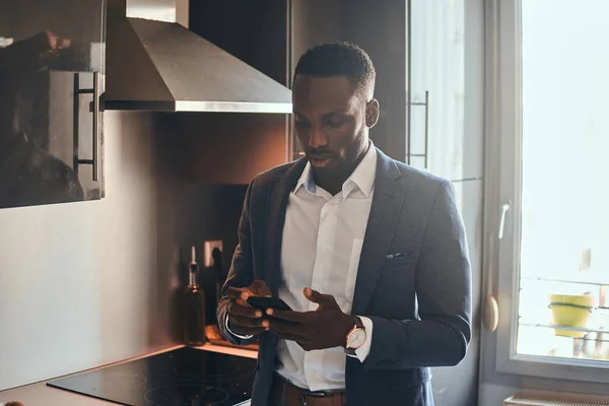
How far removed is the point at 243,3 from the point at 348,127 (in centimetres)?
112

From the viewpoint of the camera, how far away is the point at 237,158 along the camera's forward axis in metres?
2.81

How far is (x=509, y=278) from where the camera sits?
2936 mm

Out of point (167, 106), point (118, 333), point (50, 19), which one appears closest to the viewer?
point (50, 19)

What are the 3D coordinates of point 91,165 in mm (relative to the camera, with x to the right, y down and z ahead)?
(-457, -80, 1911)

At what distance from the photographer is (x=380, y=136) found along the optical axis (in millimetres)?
2566

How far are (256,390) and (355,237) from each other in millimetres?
379

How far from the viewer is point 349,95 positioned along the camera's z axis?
5.74ft

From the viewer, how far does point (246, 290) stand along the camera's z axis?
1.71 metres

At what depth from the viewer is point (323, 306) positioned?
5.27 feet

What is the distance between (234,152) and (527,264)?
1.04 metres

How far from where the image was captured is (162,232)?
2758 mm

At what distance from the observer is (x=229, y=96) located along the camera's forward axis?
7.48ft

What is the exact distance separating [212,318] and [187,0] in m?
1.02

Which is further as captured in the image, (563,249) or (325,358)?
(563,249)

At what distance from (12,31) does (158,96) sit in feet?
1.70

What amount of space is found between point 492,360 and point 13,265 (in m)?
1.58

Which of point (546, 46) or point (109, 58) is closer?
point (109, 58)

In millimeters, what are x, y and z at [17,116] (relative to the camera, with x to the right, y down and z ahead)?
(-550, -166, 1704)

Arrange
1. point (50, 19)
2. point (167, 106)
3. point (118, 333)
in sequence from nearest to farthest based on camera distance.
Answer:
point (50, 19) → point (167, 106) → point (118, 333)

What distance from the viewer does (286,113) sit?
8.35 feet

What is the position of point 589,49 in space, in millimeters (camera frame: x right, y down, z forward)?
(912, -493, 2848)

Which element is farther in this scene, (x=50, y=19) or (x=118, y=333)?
(x=118, y=333)
